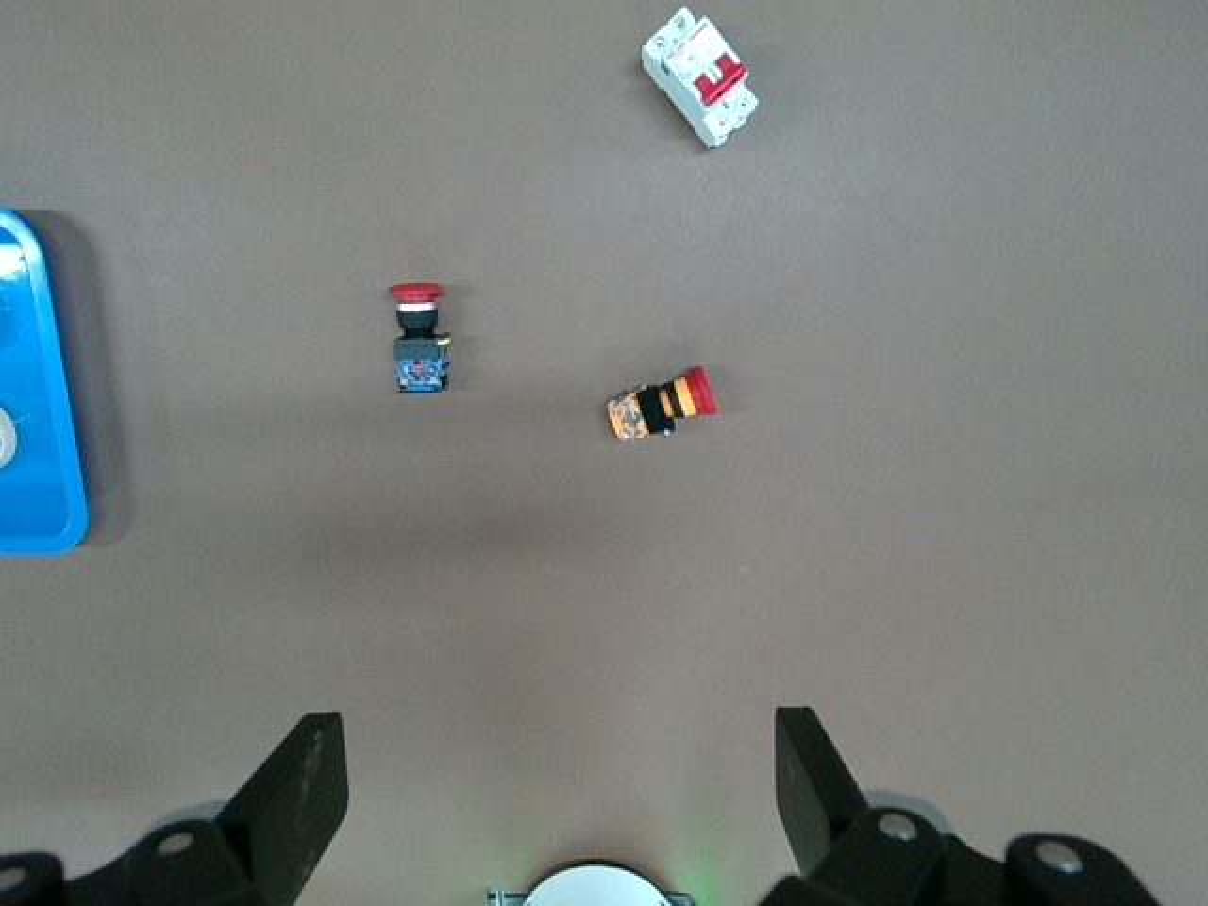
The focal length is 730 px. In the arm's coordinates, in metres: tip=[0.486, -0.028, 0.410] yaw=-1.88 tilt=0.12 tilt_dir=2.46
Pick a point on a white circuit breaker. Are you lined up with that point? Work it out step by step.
White circuit breaker: pixel (689, 57)
Going straight down, the gripper lands at: (611, 416)
Offset right in the image: about 0.051 m
Offset up in the image: about 0.234 m
Image right, in the arm's axes = (cos(yaw), sin(yaw)) = (cos(-1.88), sin(-1.88)) = (-0.304, -0.953)
Image up, in the arm's axes = (-sin(yaw), cos(yaw)) = (0.953, -0.304)
Move = offset right * image right + offset up * image up = 0.051 * (-0.304, -0.953) + 0.234 * (0.953, -0.304) = (0.207, -0.120) m
New position = tip + move = (0.486, -0.028) + (0.207, -0.120) = (0.693, -0.148) m
Distance to move = sqrt(0.207^2 + (-0.120)^2) = 0.239 m
Lined up (within 0.02 m)? 0.239 >= 0.02, so no
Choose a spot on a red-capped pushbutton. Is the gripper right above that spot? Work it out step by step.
Red-capped pushbutton: pixel (404, 291)
Going straight down, the gripper lands at: (611, 416)
Offset right in the image: about -0.147 m
Offset up in the image: about 0.094 m
Image right, in the arm's axes = (cos(yaw), sin(yaw)) = (cos(-1.88), sin(-1.88)) = (-0.304, -0.953)
Image up, in the arm's axes = (-sin(yaw), cos(yaw)) = (0.953, -0.304)
Move = offset right * image right + offset up * image up = -0.147 * (-0.304, -0.953) + 0.094 * (0.953, -0.304) = (0.134, 0.112) m
New position = tip + move = (0.486, -0.028) + (0.134, 0.112) = (0.620, 0.084) m
Distance to move = sqrt(0.134^2 + 0.112^2) = 0.175 m
Lined up (within 0.02 m)? 0.175 >= 0.02, so no
